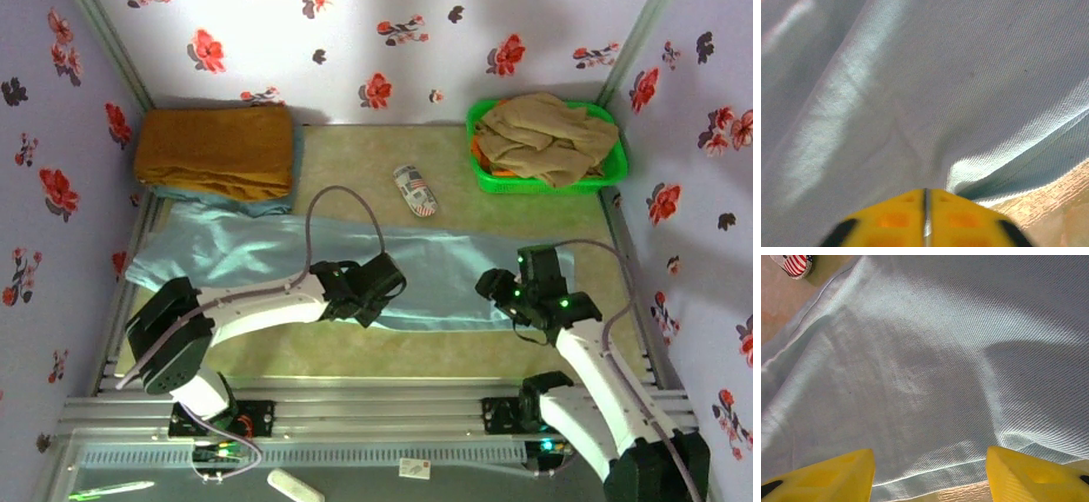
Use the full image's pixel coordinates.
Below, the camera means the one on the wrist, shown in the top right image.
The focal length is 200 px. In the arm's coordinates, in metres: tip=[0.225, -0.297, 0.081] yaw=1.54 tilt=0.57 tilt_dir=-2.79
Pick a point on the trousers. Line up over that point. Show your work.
Trousers: pixel (915, 92)
Going straight down, the gripper lands at: (946, 164)
Gap right in the image ≈ -0.027 m
Gap up in the image ≈ 0.055 m
Image right, in the arm's axes = (cos(yaw), sin(yaw)) = (cos(1.54), sin(1.54)) = (0.031, 1.000)
Image up, in the arm's axes = (-sin(yaw), cos(yaw)) = (-1.000, 0.031)
Move = gap right × image right + gap up × image up = -0.027 × (0.031, 1.000) + 0.055 × (-1.000, 0.031) = (-0.056, -0.025) m
Target = tip + move = (0.225, -0.297) + (-0.056, -0.025) = (0.169, -0.322) m
Distance to move = √((-0.056)² + (-0.025)²) = 0.061 m
Lined up to begin with (within 0.02 m)? 0.061 ≥ 0.02, so no
